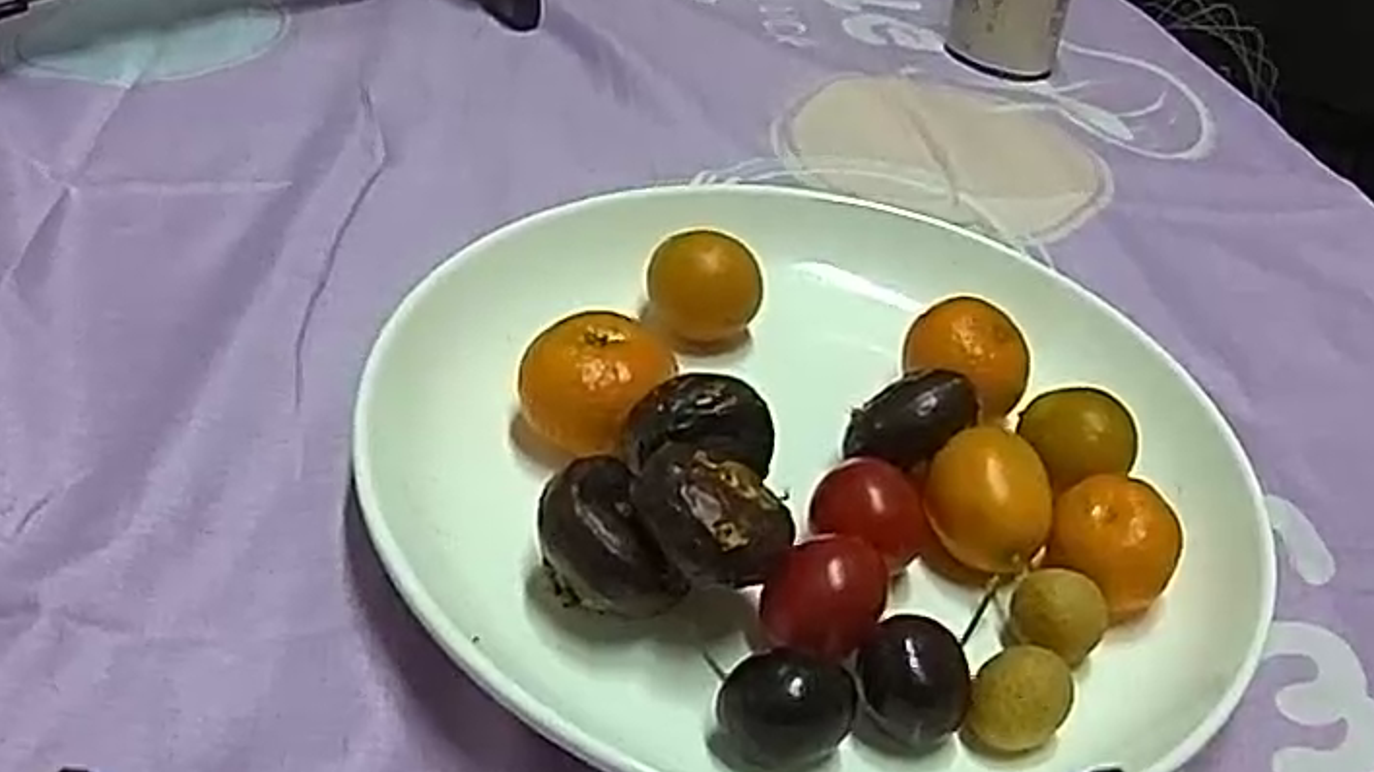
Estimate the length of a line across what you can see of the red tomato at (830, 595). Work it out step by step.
Physical size ≈ 2.9 cm
Edges: (767, 582), (883, 606)
Apparent size = sqrt((883 - 767)^2 + (606 - 582)^2) = 118 px
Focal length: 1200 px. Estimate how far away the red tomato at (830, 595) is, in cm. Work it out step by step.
Distance = focal length * physical size / apparent size = 1200 * 2.9 / 118 = 29.5 cm
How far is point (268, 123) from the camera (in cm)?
50.8
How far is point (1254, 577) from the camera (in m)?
0.284
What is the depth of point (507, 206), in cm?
45.6
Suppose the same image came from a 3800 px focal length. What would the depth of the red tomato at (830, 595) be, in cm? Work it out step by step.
Distance = focal length * physical size / apparent size = 3800 * 2.9 / 118 = 93.4 cm
